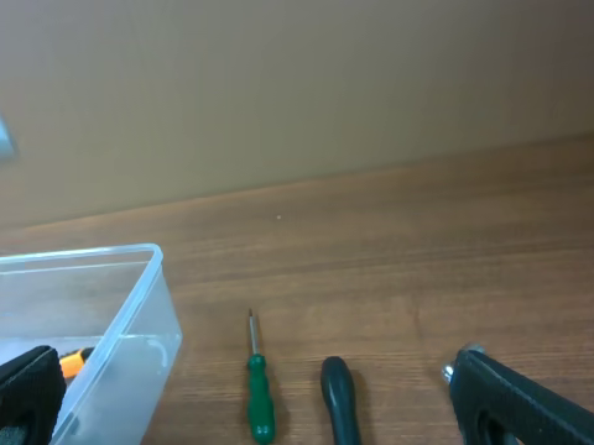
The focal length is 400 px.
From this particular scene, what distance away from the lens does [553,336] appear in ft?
1.039

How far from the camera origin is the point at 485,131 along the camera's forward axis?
606 mm

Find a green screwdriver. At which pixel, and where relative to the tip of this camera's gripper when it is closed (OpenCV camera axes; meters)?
[260, 406], offset (-0.017, 0.094, 0.185)

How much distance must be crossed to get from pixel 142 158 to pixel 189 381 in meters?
0.405

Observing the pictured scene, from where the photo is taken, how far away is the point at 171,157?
61.6cm

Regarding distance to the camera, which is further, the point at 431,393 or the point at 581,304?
the point at 581,304

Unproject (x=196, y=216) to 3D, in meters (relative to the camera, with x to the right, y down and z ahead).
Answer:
(-0.150, -0.008, 0.586)

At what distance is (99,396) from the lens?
231mm

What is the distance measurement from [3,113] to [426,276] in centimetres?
64.2

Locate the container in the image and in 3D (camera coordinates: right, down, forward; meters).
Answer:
[133,314], at (-0.108, 0.061, 0.256)

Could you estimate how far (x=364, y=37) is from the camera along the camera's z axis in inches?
21.06

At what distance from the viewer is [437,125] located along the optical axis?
60.0 centimetres

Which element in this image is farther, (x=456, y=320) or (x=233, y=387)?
(x=456, y=320)

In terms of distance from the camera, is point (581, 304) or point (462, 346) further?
point (581, 304)

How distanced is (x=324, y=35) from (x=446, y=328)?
0.394 meters

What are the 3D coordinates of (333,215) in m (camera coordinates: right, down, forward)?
(0.046, -0.009, 0.525)

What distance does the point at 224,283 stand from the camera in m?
0.434

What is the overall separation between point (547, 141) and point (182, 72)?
1.746 ft

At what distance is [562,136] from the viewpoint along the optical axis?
2.007 ft
